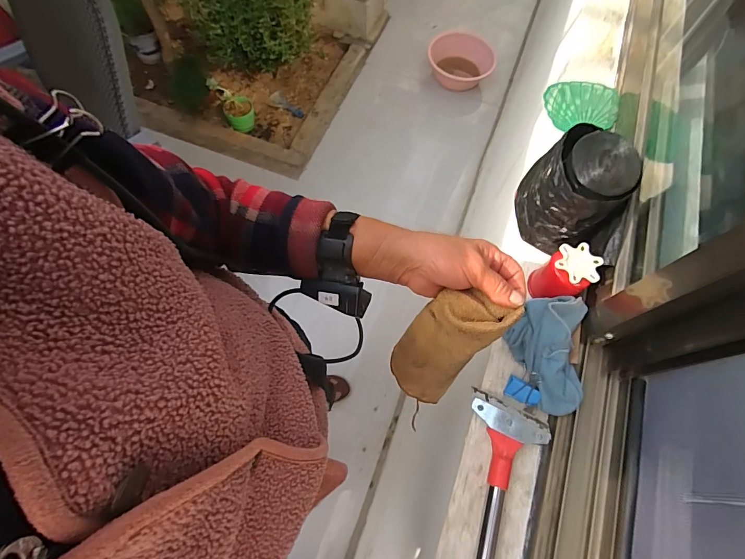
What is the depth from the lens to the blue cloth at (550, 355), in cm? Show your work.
Opposite edges: (554, 297), (554, 416)
Real size across the view ≈ 14.5 cm
Apparent size = 416 - 297 = 119 px
Focal length ≈ 380 px
Depth = focal length × real size / apparent size = 380 × 14.5 / 119 = 46.3 cm
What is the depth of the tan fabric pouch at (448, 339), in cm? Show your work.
Opposite edges: (487, 297), (399, 387)
Real size across the view ≈ 14.3 cm
Apparent size = √((487 - 399)² + (387 - 297)²) = 126 px
Depth = focal length × real size / apparent size = 380 × 14.3 / 126 = 43.1 cm
